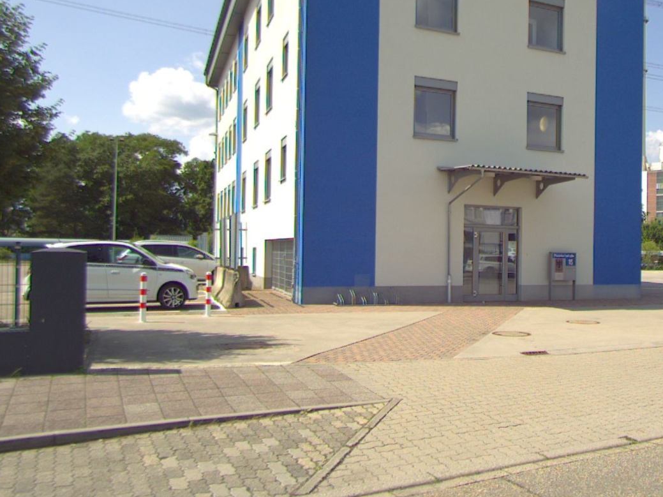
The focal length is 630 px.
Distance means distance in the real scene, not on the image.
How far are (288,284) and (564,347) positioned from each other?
11.0 metres

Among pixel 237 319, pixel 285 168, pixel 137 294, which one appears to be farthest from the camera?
pixel 285 168

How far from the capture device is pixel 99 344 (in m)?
9.05

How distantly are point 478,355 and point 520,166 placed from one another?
901 cm

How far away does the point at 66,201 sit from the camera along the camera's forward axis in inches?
3442

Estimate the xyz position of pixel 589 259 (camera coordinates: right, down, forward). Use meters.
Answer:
(8.29, 0.35, 19.19)

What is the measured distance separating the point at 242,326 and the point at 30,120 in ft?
13.8

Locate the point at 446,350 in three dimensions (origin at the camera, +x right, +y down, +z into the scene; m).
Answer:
(1.68, 1.43, 9.01)

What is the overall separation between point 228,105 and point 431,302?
69.4 feet

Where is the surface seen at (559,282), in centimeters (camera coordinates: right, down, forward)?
(714, 105, 1887)

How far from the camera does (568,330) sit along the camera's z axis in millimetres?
10778

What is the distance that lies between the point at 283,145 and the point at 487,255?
737 centimetres

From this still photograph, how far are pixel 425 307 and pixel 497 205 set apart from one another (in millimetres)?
7150

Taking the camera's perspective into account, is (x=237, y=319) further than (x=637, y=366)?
Yes

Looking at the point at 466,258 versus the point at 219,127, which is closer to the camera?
the point at 466,258

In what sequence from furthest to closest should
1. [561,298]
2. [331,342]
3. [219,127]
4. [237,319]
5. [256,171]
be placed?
[219,127] → [256,171] → [561,298] → [237,319] → [331,342]

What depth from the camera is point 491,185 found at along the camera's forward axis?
1809 cm

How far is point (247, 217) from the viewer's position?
1028 inches

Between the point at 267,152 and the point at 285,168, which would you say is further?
the point at 267,152

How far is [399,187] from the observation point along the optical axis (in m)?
17.5

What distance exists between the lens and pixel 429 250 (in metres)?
17.7

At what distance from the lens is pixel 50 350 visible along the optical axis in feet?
24.5

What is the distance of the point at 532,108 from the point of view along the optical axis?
20.7 metres
